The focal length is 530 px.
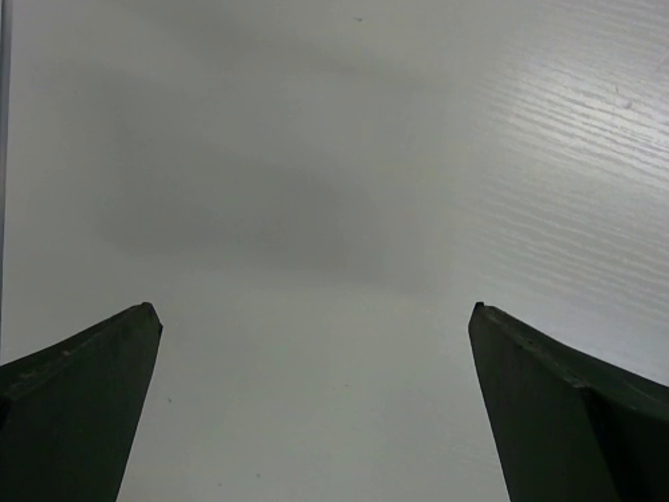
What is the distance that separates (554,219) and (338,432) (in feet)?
0.530

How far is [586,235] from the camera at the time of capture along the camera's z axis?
0.777ft

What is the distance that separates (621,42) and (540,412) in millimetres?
177

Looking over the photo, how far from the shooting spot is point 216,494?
0.323m

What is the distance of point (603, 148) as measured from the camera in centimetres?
22.4

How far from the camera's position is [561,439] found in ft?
0.294

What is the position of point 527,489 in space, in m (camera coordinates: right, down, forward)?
(0.039, 0.048, 0.105)

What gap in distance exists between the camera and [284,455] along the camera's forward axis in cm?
30.5

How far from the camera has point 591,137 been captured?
8.78 inches

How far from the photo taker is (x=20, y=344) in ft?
1.011

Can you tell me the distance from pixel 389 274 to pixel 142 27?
16.2cm

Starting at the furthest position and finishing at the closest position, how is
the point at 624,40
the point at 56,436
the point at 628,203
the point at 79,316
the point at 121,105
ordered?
the point at 79,316 > the point at 121,105 > the point at 628,203 > the point at 624,40 > the point at 56,436

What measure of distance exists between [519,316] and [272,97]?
156 mm

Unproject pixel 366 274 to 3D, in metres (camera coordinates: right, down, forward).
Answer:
(0.016, 0.012, 0.259)

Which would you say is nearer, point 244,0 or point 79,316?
point 244,0

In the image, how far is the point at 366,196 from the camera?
0.246 metres

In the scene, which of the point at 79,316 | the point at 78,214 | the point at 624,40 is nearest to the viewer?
the point at 624,40

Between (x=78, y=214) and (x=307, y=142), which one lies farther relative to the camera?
(x=78, y=214)

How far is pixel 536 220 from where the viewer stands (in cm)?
23.8

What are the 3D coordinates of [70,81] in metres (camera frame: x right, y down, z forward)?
(-0.127, -0.081, 0.250)

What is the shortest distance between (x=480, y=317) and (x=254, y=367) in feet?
0.580

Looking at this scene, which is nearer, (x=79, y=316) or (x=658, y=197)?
(x=658, y=197)

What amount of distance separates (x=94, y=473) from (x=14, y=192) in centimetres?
21.8
